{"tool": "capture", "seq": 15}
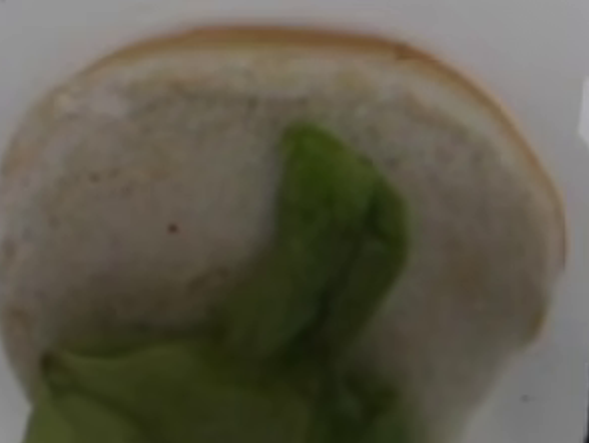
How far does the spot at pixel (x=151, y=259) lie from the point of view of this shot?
roughly 0.150 metres

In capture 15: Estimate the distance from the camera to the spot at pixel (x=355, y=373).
roughly 0.156 metres

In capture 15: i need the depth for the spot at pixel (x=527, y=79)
roughly 0.147 metres

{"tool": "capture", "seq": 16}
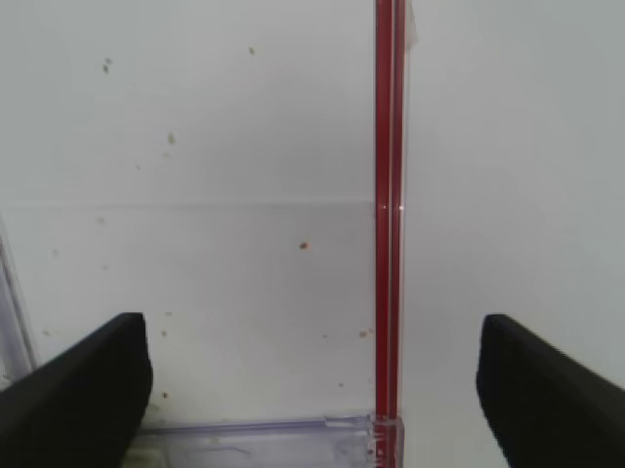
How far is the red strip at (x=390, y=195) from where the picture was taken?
roughly 0.195 metres

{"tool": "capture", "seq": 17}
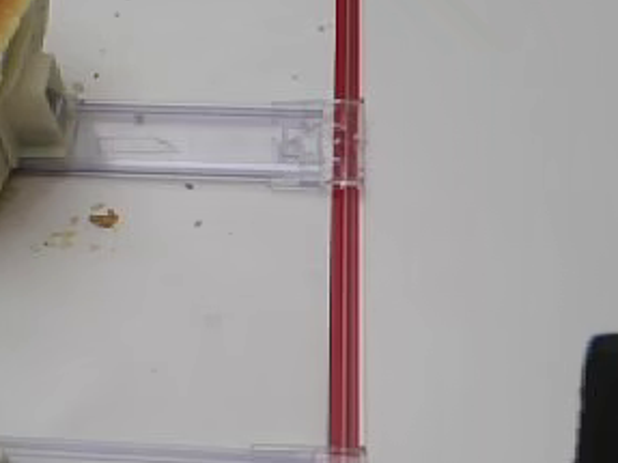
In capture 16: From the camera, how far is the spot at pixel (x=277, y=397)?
roughly 0.228 metres

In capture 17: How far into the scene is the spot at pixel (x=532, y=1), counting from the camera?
roughly 0.444 metres

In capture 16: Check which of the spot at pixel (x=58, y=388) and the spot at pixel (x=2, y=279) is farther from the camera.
the spot at pixel (x=2, y=279)

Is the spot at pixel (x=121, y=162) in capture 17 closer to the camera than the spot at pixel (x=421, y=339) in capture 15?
no

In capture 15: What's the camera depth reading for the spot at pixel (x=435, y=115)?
roughly 0.138 metres

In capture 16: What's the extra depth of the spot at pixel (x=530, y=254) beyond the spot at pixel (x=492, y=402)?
roughly 0.094 metres

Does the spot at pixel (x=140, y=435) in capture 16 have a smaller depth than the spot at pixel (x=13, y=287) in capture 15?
no

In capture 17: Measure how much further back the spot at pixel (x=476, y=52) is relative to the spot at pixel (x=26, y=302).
roughly 0.060 metres

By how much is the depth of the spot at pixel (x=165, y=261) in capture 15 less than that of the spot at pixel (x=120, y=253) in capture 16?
0.052 metres

